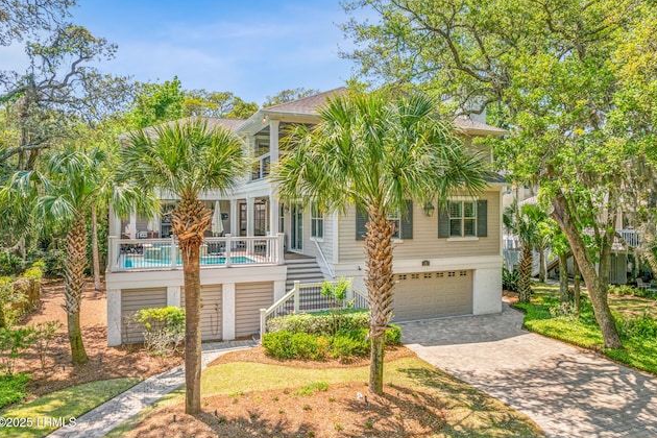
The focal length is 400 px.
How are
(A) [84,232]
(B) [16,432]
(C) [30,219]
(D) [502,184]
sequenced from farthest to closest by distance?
(D) [502,184]
(C) [30,219]
(A) [84,232]
(B) [16,432]

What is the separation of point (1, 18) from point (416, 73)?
1249 centimetres

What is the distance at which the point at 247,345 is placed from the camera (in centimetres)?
1227

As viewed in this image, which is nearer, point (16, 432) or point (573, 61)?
point (16, 432)

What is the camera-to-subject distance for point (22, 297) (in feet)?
46.6

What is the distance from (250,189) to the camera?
57.3 feet

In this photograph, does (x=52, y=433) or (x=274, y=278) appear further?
(x=274, y=278)

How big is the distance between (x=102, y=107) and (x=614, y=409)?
57.3ft

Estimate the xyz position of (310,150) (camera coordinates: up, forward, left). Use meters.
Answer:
(1.37, 7.92, 0.37)

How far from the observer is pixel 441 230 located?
15.4 metres

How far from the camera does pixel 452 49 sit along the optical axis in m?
13.0

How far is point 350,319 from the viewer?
38.2 ft

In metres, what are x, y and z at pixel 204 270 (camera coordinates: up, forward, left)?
(-1.65, 12.63, 3.95)

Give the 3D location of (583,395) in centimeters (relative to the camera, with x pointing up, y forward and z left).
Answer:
(-395, 884, -570)

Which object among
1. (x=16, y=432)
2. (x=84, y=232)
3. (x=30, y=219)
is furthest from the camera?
(x=30, y=219)

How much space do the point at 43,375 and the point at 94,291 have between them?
11423 millimetres

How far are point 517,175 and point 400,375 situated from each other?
6.36 m

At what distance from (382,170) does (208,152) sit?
330 cm

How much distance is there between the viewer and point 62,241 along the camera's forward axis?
70.0 feet

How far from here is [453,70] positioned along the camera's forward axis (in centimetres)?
1401

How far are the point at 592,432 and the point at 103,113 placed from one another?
16.9 meters

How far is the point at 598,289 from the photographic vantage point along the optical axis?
1200 cm

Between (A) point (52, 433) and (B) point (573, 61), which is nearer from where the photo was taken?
(A) point (52, 433)
